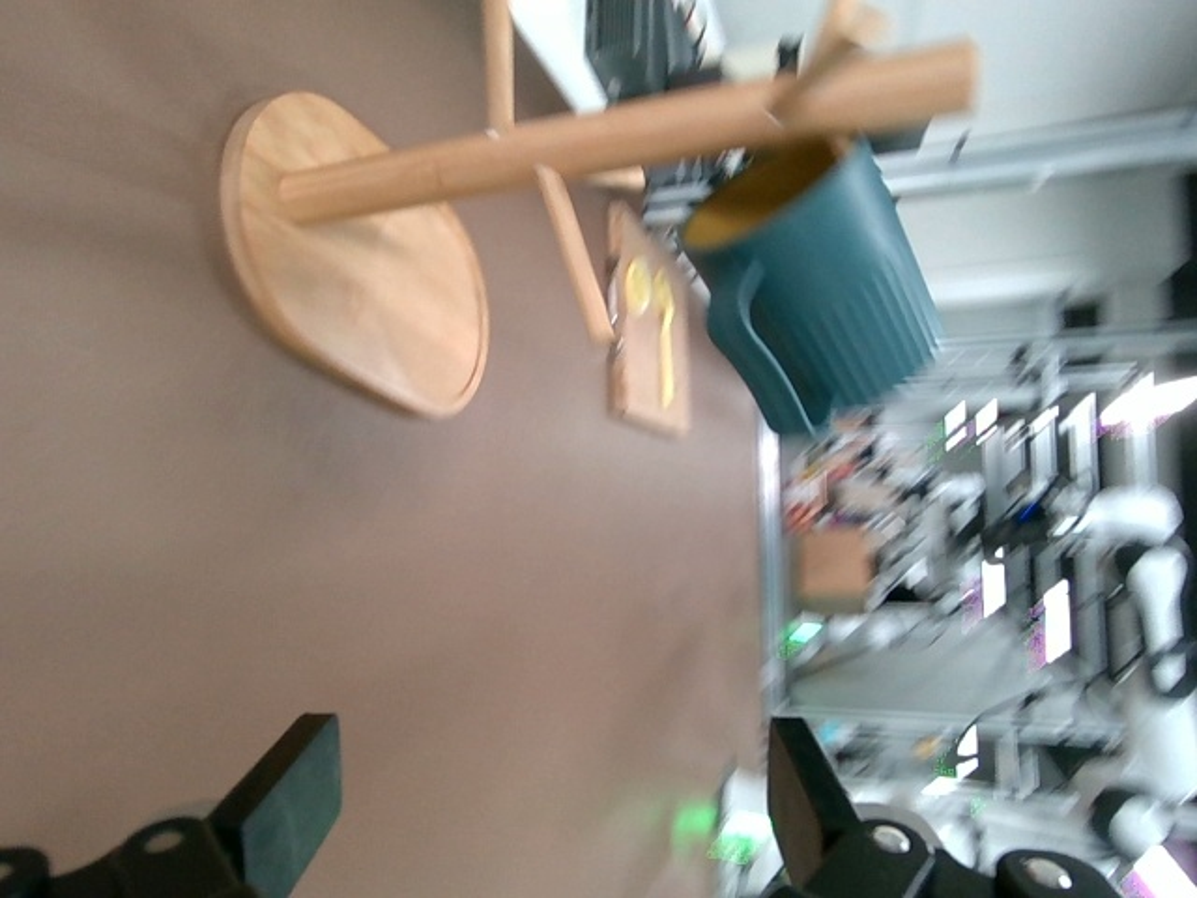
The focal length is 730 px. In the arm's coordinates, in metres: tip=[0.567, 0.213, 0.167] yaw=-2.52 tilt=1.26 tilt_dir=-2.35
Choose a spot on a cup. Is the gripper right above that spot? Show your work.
Cup: pixel (818, 281)
Spot straight below the gripper: (20, 683)
Error right in the image ≈ 0.120 m
Error up in the image ≈ 0.133 m
Image right, in the arm's axes = (cos(yaw), sin(yaw)) = (cos(-2.52), sin(-2.52)) = (-0.813, -0.582)
Image up, in the arm's axes = (-sin(yaw), cos(yaw)) = (0.582, -0.813)
Move = error right · image right + error up · image up = 0.120 · (-0.813, -0.582) + 0.133 · (0.582, -0.813) = (-0.020, -0.178) m
Goal = tip + move = (0.567, 0.213) + (-0.020, -0.178) = (0.547, 0.035) m
Length of the move = √((-0.020)² + (-0.178)²) = 0.179 m
Lined up (within 0.02 m)? 0.179 ≥ 0.02, so no
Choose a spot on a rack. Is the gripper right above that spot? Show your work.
Rack: pixel (358, 262)
Spot straight below the gripper: (20, 683)
Error right in the image ≈ 0.148 m
Error up in the image ≈ 0.178 m
Image right, in the arm's axes = (cos(yaw), sin(yaw)) = (cos(-2.52), sin(-2.52)) = (-0.813, -0.582)
Image up, in the arm's axes = (-sin(yaw), cos(yaw)) = (0.582, -0.813)
Move = error right · image right + error up · image up = 0.148 · (-0.813, -0.582) + 0.178 · (0.582, -0.813) = (-0.017, -0.231) m
Goal = tip + move = (0.567, 0.213) + (-0.017, -0.231) = (0.550, -0.018) m
Length of the move = √((-0.017)² + (-0.231)²) = 0.232 m
Lined up (within 0.02 m)? 0.232 ≥ 0.02, so no
